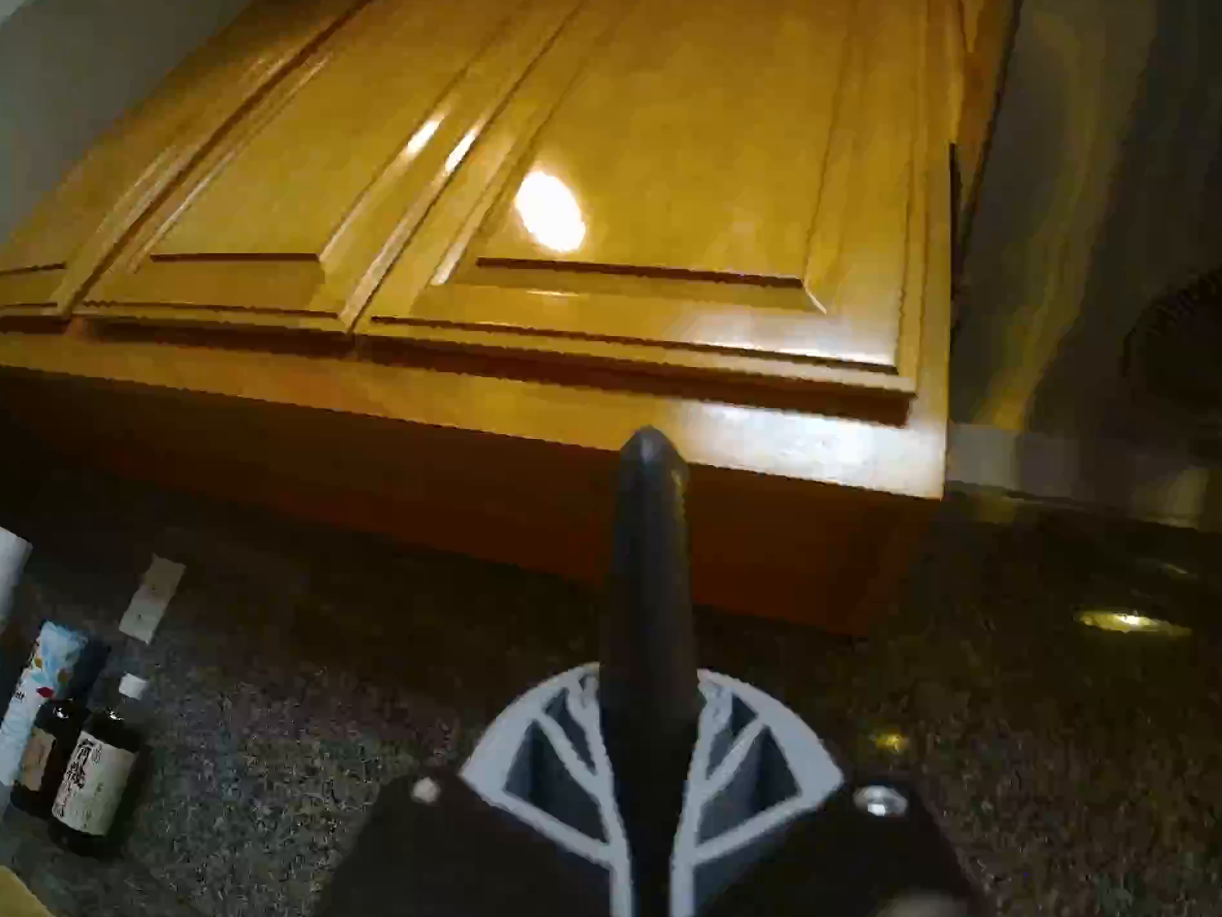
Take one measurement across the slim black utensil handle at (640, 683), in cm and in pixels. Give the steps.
Real span ≈ 1.6 cm
Endpoints: (599, 686), (696, 681)
Apparent span = √((696 − 599)² + (686 − 681)²) = 97 px
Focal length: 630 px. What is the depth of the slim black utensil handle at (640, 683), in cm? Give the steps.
Distance = focal length × real span ÷ apparent span = 630 × 1.6 ÷ 97 = 10.4 cm
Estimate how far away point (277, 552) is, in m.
0.754
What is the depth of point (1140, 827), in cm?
46.6
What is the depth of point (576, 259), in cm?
46.5
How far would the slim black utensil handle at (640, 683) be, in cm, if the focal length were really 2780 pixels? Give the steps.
Distance = focal length × real span ÷ apparent span = 2780 × 1.6 ÷ 97 = 45.9 cm
